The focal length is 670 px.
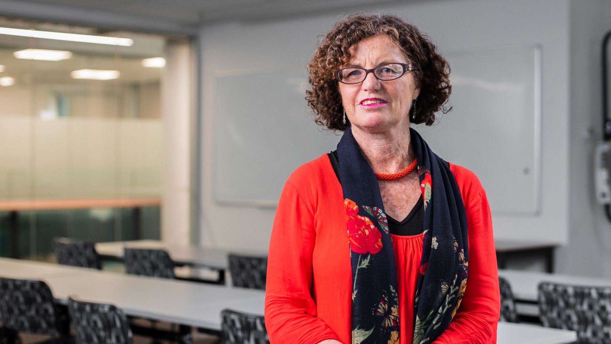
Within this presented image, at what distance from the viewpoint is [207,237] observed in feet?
27.8

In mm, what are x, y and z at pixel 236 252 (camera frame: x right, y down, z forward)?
(-596, 691, 5742)

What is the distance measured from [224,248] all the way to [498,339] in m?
5.97

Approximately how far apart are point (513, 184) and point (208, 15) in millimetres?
4179

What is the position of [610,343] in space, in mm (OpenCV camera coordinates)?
(1496, 841, 3271)

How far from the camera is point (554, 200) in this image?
19.1 feet

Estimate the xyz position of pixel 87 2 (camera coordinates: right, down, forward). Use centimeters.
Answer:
(-235, -183, 721)

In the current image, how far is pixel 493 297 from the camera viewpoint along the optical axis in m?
1.37

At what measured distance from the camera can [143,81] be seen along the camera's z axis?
8.23m

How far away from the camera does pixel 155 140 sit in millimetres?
8391

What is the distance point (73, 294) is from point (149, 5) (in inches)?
181

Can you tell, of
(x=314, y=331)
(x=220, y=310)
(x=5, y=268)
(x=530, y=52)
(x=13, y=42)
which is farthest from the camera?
(x=13, y=42)

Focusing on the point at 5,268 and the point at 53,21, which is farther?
the point at 53,21

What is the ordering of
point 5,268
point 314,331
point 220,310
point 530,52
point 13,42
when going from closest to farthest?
1. point 314,331
2. point 220,310
3. point 5,268
4. point 530,52
5. point 13,42

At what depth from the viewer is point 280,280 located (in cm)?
129

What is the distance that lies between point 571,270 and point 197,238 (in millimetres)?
4599

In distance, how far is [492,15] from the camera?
20.2 ft

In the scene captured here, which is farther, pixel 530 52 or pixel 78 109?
pixel 78 109

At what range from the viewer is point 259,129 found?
26.1ft

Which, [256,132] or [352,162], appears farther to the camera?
[256,132]

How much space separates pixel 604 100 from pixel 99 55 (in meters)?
5.49

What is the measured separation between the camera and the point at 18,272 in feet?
15.5

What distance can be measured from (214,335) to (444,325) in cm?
268
